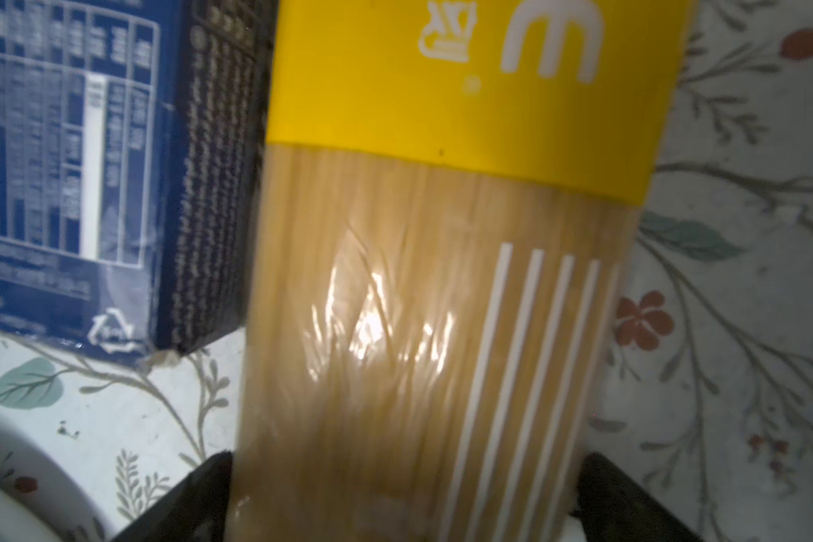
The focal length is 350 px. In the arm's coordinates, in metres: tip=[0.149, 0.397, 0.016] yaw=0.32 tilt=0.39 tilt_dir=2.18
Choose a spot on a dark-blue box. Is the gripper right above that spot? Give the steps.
Dark-blue box: at (101, 78)
Spot straight below the gripper: (405, 473)
Offset right in the image ~ -0.051 m
Offset up in the image ~ 0.087 m
Image right, in the arm's axes = (cos(yaw), sin(yaw)) = (cos(0.32), sin(0.32)) = (0.949, 0.315)
Image up, in the arm's axes = (-sin(yaw), cos(yaw)) = (-0.315, 0.949)
Move = offset right * image right + offset up * image up = -0.051 * (0.949, 0.315) + 0.087 * (-0.315, 0.949) = (-0.076, 0.066) m
Goal = tip + move = (0.149, 0.397) + (-0.076, 0.066) = (0.073, 0.463) m
Distance to move = sqrt((-0.076)**2 + 0.066**2) = 0.101 m
Lined up (within 0.02 m)? 0.101 >= 0.02, so no
